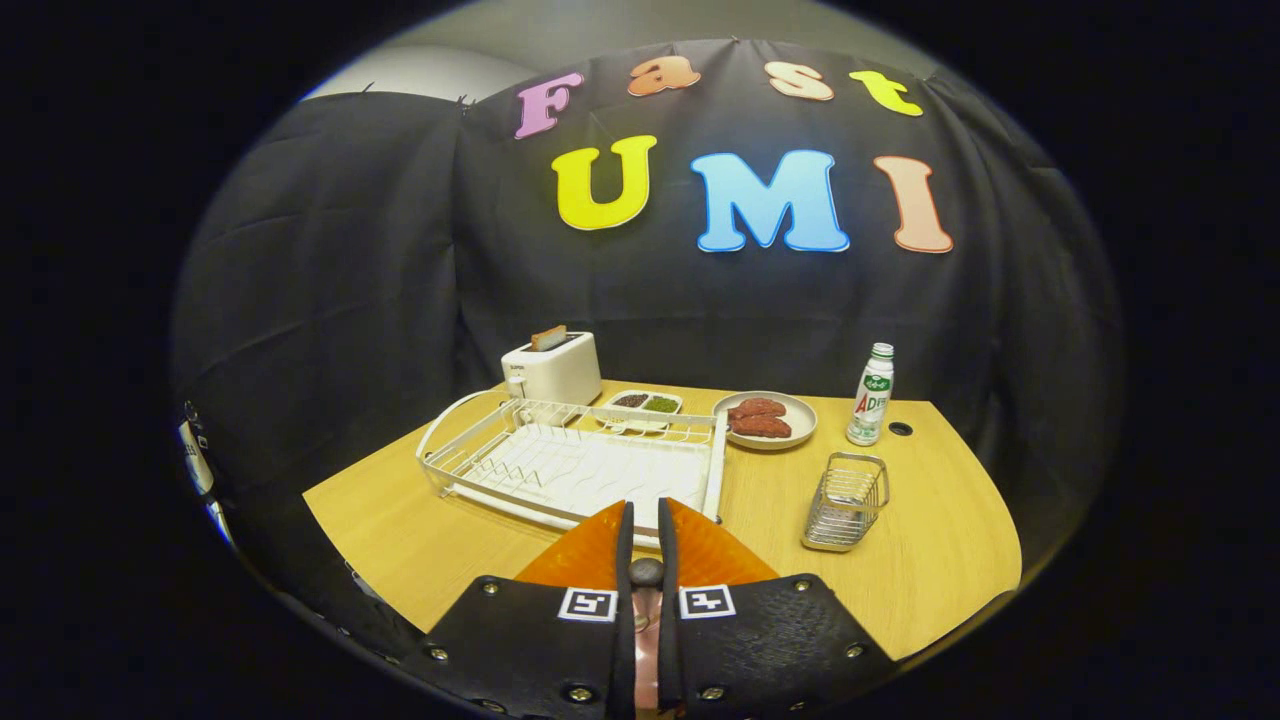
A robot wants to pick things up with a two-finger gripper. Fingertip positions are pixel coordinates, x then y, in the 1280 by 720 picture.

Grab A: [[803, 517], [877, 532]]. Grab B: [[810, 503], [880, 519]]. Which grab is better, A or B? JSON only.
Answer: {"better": "B", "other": "off_balance"}

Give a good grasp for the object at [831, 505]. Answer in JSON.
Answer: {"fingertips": [[814, 479], [874, 469]]}

